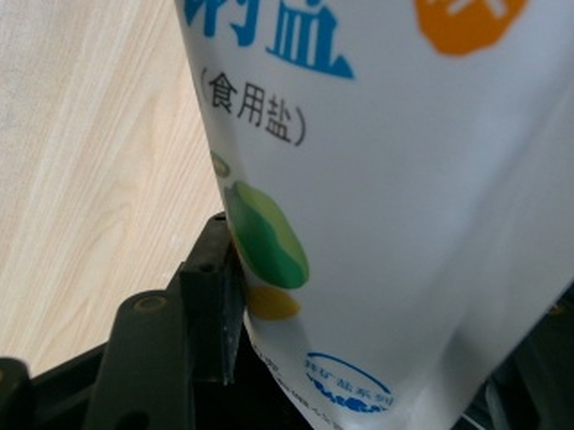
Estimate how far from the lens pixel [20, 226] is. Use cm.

20.2 cm

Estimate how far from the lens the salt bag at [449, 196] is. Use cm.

5.5 cm

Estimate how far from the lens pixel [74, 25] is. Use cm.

16.9 cm

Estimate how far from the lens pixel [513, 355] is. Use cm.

6.5 cm

